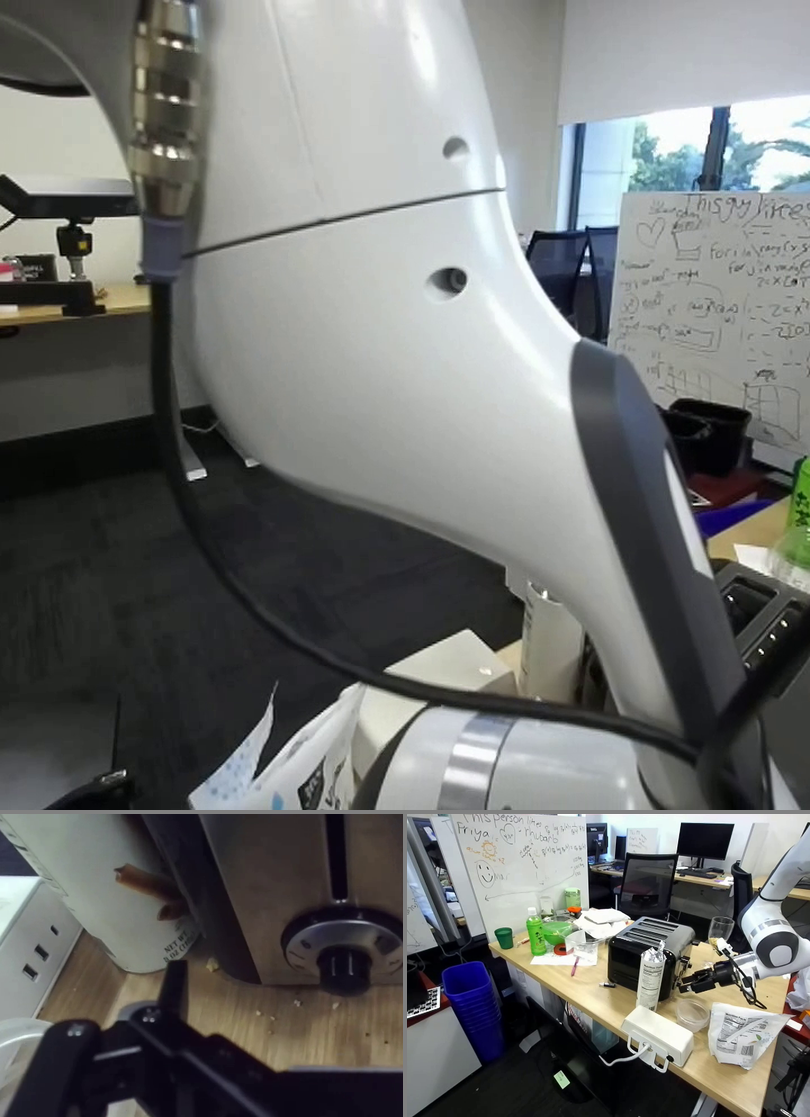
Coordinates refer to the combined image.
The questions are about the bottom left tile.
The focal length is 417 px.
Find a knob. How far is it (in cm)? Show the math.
Location: (345, 972)
Opposite edges: (318, 971), (370, 971)
Apparent size = 370 - 318 = 52 px
True size ~ 2.0 cm
Distance from the camera = focal length * true size / apparent size = 417 * 2.0 / 52 = 16.0 cm
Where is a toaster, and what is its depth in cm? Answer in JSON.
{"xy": [380, 849], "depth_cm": 13.4}
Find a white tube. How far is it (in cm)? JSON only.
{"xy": [73, 843], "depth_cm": 17.2}
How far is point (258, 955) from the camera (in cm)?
19.3
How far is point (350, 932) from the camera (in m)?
0.156
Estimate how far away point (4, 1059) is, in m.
0.177
